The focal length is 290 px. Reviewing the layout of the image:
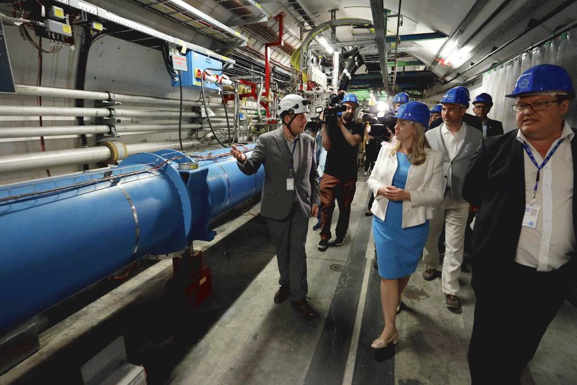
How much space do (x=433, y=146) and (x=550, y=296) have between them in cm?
140

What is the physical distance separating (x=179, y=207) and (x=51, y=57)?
67.2 inches

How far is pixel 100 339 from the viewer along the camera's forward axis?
201 centimetres

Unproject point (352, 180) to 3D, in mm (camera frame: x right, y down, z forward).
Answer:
(738, -132, 3352)

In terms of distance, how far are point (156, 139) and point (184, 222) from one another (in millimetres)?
1950

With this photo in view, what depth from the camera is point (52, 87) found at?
233 cm

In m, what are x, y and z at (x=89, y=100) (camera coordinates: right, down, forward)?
(-1.86, -0.86, 2.73)

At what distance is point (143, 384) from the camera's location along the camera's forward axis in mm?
1404

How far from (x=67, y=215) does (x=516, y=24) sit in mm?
4096

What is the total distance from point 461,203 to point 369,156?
4250 millimetres

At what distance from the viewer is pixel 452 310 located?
2289mm

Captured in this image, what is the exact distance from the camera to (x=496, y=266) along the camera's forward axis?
4.07 feet

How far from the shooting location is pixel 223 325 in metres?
2.13

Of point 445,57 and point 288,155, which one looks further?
point 445,57

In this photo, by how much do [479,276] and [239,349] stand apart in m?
1.48

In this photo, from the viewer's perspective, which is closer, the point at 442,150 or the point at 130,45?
the point at 442,150

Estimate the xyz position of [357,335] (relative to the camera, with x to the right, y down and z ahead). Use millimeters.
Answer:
(481, 994, 2037)

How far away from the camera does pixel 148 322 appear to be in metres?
2.16

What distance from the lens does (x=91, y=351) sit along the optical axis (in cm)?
192

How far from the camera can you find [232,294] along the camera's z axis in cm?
253

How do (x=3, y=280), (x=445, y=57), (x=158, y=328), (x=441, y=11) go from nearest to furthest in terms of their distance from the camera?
1. (x=3, y=280)
2. (x=158, y=328)
3. (x=441, y=11)
4. (x=445, y=57)

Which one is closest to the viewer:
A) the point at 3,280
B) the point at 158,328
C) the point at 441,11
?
the point at 3,280
